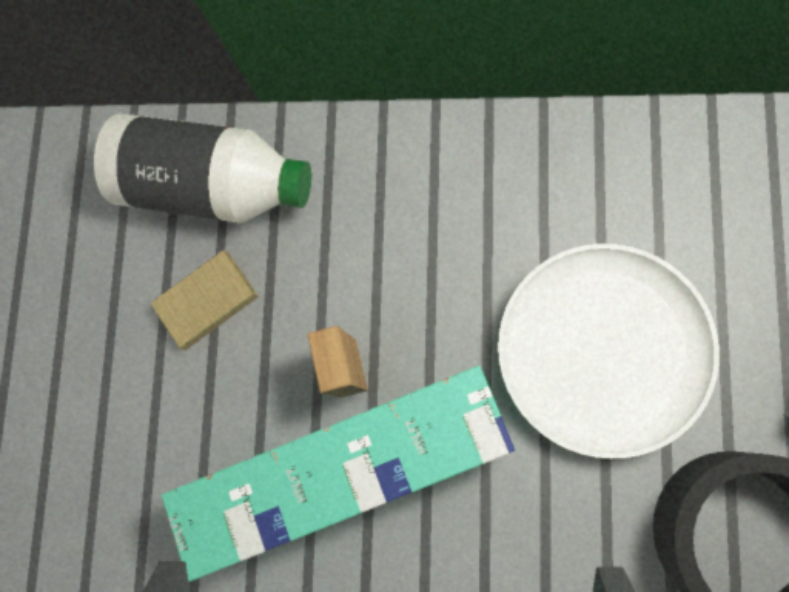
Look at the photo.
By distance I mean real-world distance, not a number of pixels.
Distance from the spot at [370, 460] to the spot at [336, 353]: 61 millimeters
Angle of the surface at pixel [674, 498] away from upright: 0°
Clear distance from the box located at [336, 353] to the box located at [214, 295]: 59 millimeters
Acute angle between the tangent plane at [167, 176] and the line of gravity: 60°
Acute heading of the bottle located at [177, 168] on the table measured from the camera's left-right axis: 10°
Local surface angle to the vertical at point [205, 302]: 90°
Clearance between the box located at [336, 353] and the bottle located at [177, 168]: 87 millimeters
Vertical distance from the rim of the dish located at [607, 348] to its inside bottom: 17 millimeters
